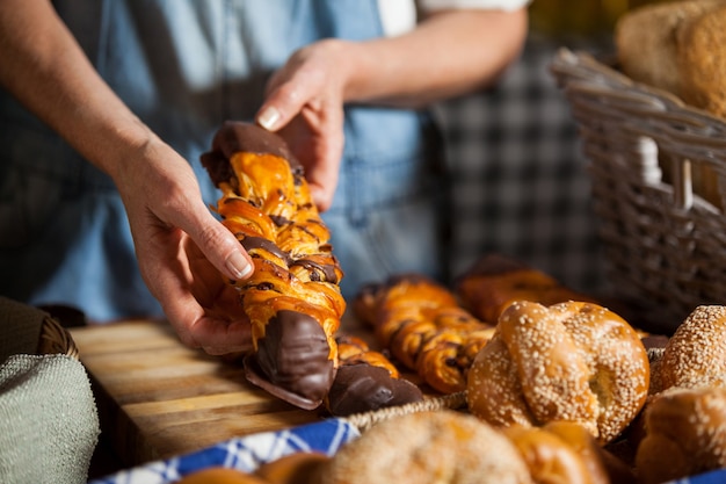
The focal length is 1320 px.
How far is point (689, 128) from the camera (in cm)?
102.9
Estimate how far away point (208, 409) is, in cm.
94.7
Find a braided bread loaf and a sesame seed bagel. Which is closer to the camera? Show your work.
Braided bread loaf: pixel (281, 264), depth: about 93.2 cm
Sesame seed bagel: pixel (560, 368), depth: about 81.8 cm
Comparison: 81.8 < 93.2
Closer: sesame seed bagel
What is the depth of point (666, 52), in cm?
118.3
